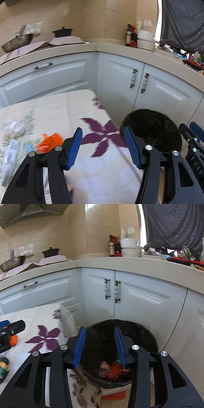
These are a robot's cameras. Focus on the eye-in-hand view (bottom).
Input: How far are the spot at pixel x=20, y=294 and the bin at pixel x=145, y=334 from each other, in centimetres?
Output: 80.7 cm
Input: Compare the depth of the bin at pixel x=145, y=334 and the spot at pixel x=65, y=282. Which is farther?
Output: the spot at pixel x=65, y=282
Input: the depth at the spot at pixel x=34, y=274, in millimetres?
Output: 530 mm
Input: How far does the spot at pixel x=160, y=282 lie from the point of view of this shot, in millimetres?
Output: 284 mm
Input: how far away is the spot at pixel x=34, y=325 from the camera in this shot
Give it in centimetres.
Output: 26.9 cm
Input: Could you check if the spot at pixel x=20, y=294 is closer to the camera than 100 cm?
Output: yes
